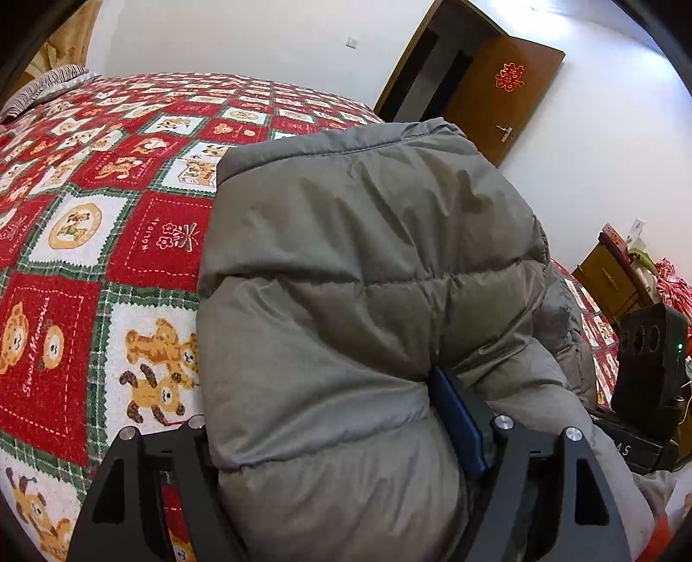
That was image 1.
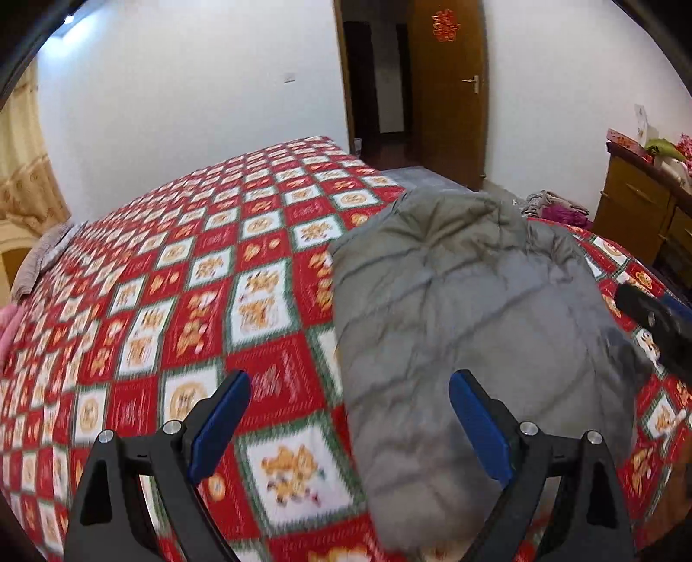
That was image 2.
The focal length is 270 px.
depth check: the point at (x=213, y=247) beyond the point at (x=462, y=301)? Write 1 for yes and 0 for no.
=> 1
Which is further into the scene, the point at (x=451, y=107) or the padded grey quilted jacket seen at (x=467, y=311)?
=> the point at (x=451, y=107)
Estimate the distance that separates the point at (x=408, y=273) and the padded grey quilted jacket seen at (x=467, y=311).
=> Best guess: 6.0 cm.
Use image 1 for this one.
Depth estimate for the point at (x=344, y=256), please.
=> 9.6 cm or so.
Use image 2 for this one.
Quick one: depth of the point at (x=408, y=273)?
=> Approximately 19.8 cm.
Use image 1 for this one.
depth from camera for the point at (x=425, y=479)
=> Depth: 7.0 cm.
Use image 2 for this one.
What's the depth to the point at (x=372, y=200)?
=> 49.0 cm or so.
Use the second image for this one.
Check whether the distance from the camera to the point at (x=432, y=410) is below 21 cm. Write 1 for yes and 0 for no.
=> 1
